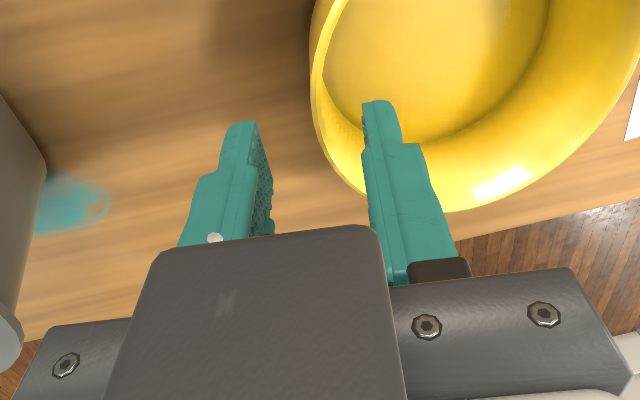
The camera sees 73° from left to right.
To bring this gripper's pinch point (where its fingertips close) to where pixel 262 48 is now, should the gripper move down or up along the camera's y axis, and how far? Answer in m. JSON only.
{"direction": "up", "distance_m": 0.053}

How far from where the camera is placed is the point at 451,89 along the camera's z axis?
0.23m

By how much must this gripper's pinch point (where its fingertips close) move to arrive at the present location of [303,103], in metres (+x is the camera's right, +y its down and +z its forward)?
(-0.007, -0.031, 0.073)

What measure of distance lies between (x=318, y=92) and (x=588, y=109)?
0.13 m

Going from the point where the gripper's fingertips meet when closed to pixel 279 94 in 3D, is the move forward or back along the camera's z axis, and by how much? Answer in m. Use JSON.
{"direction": "forward", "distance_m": 0.067}

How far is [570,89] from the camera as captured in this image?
0.21 metres

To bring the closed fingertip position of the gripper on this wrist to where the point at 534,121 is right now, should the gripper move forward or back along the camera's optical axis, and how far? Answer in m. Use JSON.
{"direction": "forward", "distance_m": 0.067}

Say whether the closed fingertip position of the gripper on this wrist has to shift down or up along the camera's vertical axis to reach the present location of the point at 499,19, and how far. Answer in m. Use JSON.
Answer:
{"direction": "up", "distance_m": 0.069}

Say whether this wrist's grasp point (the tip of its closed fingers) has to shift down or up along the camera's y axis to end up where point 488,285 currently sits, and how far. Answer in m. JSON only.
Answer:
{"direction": "down", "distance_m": 0.035}

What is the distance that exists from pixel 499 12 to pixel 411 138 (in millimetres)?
77

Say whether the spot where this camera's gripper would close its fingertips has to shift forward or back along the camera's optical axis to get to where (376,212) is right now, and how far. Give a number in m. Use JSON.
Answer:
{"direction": "back", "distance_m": 0.052}

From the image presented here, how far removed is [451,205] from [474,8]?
0.10 m

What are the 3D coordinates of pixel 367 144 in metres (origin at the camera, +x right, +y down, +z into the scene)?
(0.015, -0.017, 0.131)

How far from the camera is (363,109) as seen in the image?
0.14 metres

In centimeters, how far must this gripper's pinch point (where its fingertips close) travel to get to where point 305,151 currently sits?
9.3

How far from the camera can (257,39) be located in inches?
8.08

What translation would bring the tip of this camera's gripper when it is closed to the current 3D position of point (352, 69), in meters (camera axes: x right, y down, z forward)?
(0.018, -0.046, 0.061)

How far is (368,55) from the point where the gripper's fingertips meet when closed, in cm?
8.2

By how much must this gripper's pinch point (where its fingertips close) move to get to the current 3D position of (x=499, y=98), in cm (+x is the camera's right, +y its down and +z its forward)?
(10.3, -3.7, 8.5)

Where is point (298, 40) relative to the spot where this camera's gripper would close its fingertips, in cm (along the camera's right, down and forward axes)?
(-0.8, -5.7, 5.1)
